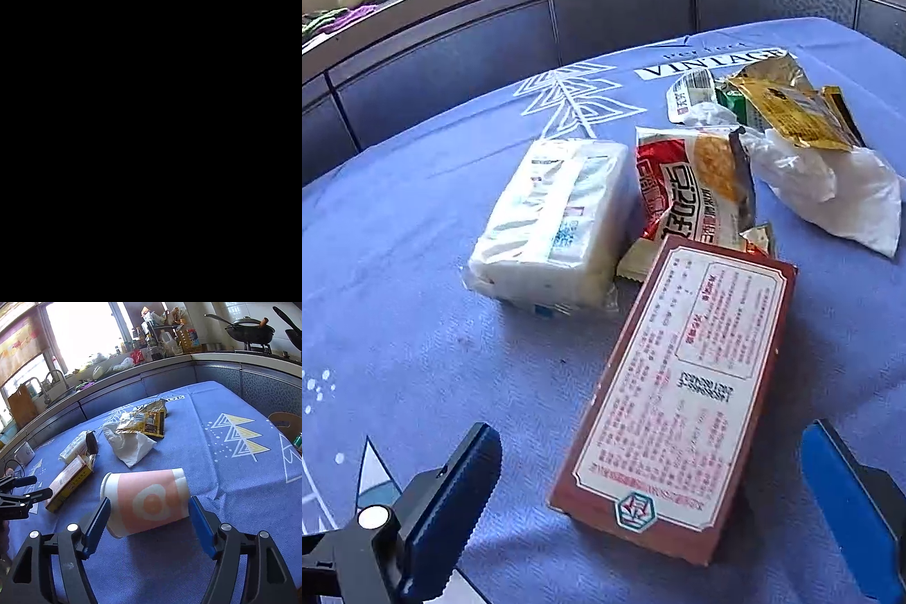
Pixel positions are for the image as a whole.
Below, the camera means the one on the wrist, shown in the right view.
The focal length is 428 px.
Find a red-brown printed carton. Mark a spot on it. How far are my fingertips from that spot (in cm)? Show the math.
Where the fingertips would meet: pixel (649, 430), depth ≈ 13.1 cm
Red-brown printed carton: pixel (688, 391), depth ≈ 14.5 cm
Ahead = object depth − fingertip depth = 14.5 − 13.1 = 1.4 cm
Right of the fingertips ≈ 1.4 cm
Down from the fingertips ≈ -1.0 cm
Distance = √(ahead² + right² + down²) = √(1.4² + 1.4² + (-1.0)²) = 2.2 cm
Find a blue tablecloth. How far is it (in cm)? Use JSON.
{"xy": [370, 294], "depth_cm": 22.2}
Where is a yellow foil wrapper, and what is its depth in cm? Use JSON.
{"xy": [792, 107], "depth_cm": 22.9}
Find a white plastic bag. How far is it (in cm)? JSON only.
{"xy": [841, 190], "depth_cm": 21.4}
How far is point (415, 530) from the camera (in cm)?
6.4
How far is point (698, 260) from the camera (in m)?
0.170
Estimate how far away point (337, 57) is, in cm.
37.1
